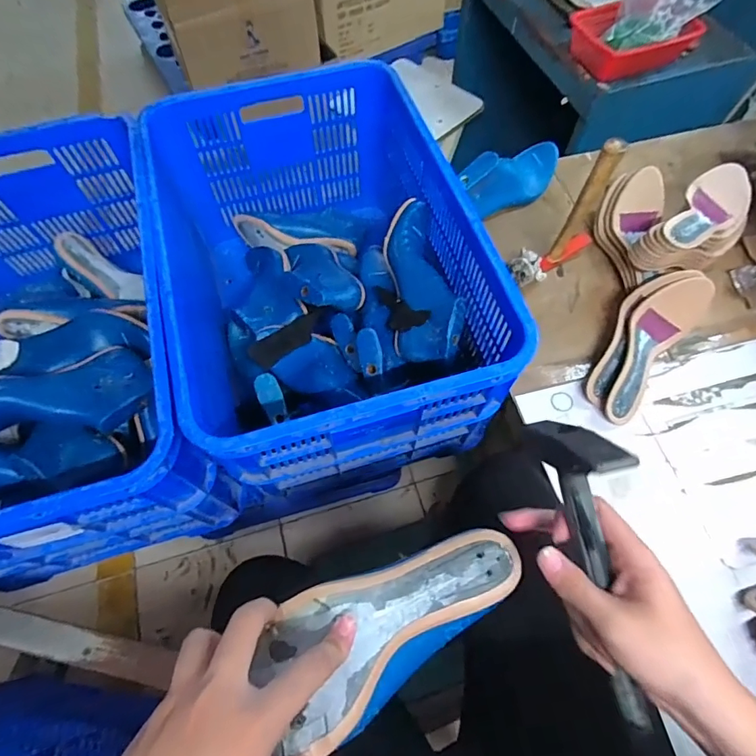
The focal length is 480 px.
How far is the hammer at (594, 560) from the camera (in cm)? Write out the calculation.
Edges: (537, 421), (650, 728)
Actual span across the view ≈ 22.9 cm
Apparent span = √((650 - 537)² + (728 - 421)²) = 327 px
Depth = focal length × actual span / apparent span = 480 × 22.9 / 327 = 33.6 cm
